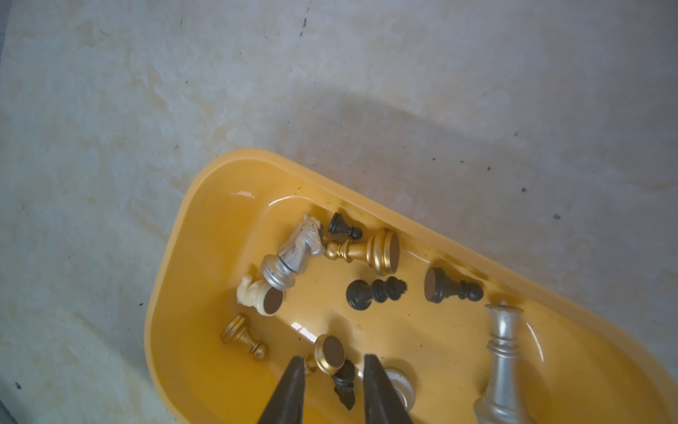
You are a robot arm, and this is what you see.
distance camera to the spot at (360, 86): 18 cm
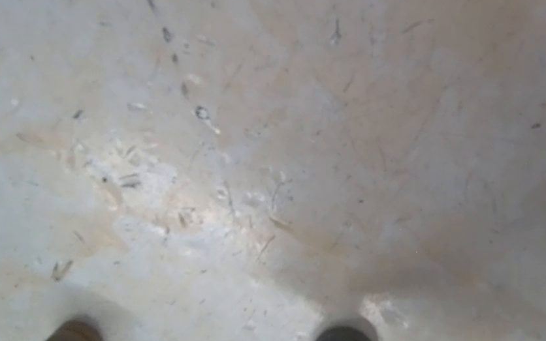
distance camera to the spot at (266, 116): 11 cm
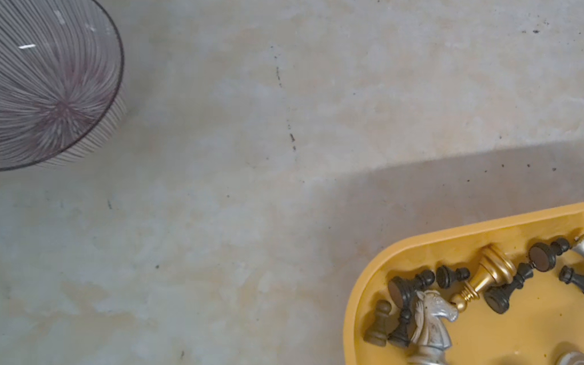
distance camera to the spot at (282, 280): 27 cm
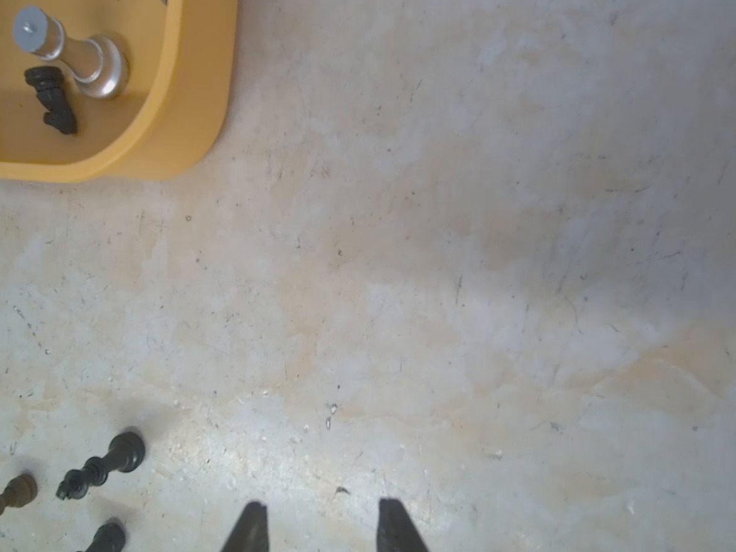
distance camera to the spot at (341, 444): 20 cm
